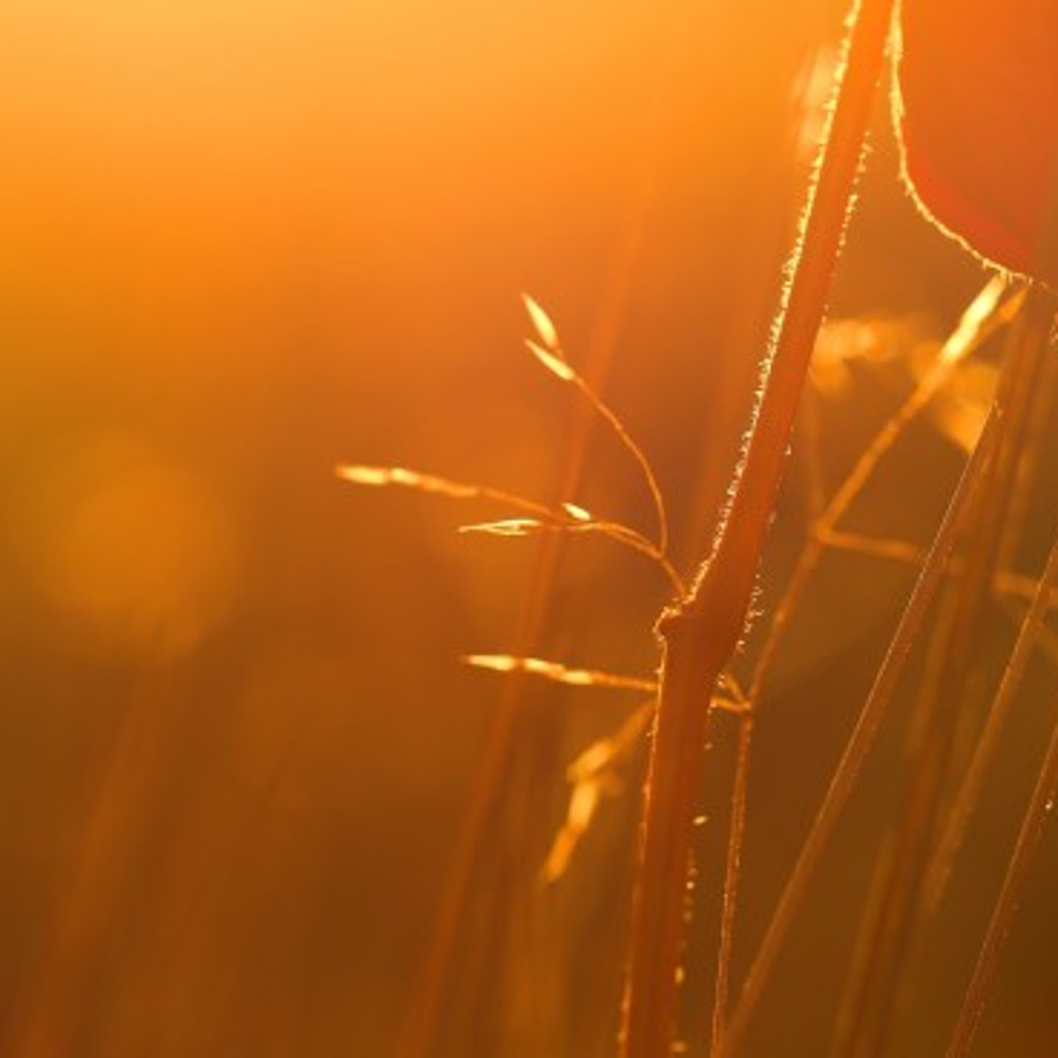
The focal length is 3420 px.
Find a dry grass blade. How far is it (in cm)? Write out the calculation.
Location: (863, 731)
Opposite edges: (725, 1053), (996, 415)
Span in the image = sqrt((996 - 725)**2 + (1053 - 415)**2) = 693 px
Physical span ~ 6.6 cm
Distance from the camera = focal length * physical span / span in the image = 3420 * 6.6 / 693 = 32.6 cm
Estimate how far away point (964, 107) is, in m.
0.301
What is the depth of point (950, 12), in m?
0.298
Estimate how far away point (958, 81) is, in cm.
30.1
